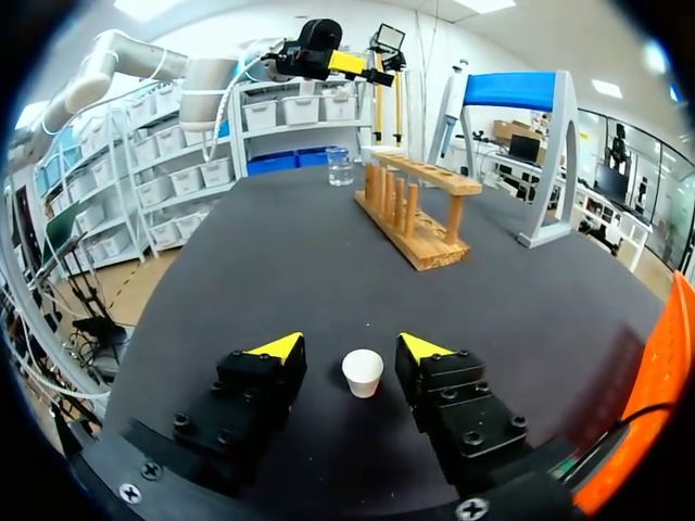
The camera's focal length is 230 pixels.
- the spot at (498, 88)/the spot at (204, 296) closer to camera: The spot at (204, 296).
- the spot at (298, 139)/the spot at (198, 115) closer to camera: The spot at (198, 115).
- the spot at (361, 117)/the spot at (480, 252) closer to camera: The spot at (480, 252).
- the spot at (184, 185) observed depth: 1579 millimeters.
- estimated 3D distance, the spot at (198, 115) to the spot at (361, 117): 2125 millimeters.
